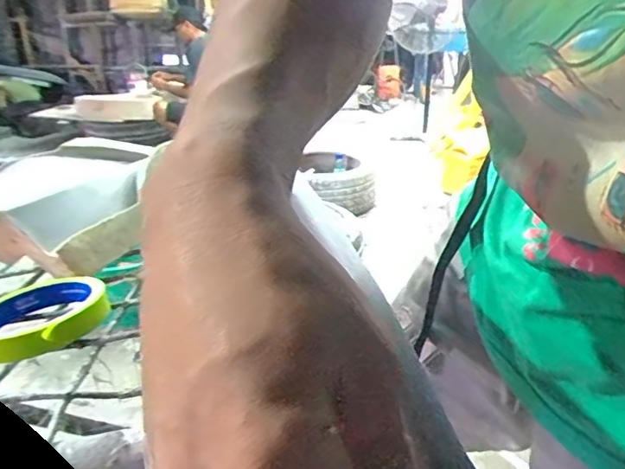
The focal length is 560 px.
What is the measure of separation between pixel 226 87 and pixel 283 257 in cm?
7.6

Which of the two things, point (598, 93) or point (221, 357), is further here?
point (598, 93)

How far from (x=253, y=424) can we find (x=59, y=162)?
29.79 inches

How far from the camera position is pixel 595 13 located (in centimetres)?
20.7

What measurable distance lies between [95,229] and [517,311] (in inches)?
13.63

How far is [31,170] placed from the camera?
0.78 meters

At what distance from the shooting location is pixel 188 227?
174 millimetres

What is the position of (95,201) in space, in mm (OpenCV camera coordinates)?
(-196, -30, 526)

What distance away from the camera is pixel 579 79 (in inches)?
8.93

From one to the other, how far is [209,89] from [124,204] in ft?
1.24

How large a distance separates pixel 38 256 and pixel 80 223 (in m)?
0.04

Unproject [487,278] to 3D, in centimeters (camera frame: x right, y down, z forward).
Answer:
(13.4, 3.3, 42.3)

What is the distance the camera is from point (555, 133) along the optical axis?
10.98 inches

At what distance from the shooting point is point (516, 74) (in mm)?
265

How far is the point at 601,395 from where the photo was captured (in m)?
0.33

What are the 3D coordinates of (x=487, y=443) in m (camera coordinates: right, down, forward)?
(0.176, 0.211, 0.557)

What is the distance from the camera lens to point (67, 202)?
1.656ft

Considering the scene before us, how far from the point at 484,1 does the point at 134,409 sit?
1.56m

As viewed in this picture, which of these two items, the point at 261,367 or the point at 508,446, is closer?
the point at 261,367

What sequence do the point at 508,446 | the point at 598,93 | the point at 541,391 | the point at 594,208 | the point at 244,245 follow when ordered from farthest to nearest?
the point at 508,446
the point at 541,391
the point at 594,208
the point at 598,93
the point at 244,245

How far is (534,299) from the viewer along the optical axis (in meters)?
0.35

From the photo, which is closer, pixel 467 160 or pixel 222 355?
pixel 222 355

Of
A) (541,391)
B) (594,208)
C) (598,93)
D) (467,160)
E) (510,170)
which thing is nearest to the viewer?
(598,93)
